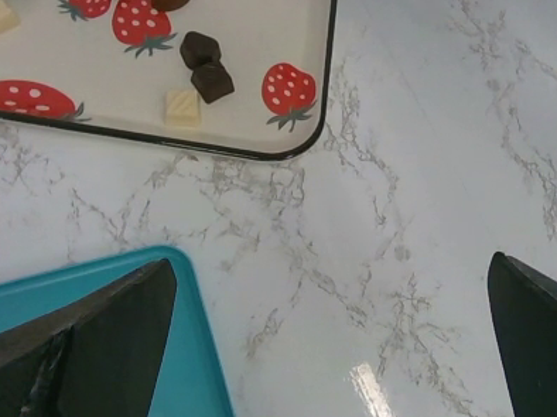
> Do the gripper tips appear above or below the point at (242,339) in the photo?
In the photo, the gripper tips are above the point at (242,339).
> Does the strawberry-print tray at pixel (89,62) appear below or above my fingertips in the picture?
The strawberry-print tray at pixel (89,62) appears above the fingertips in the picture.
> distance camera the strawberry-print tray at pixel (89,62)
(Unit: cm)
Somewhere near 43.0 cm.
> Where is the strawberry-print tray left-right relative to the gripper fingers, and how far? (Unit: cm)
Close to 18.9 cm left.
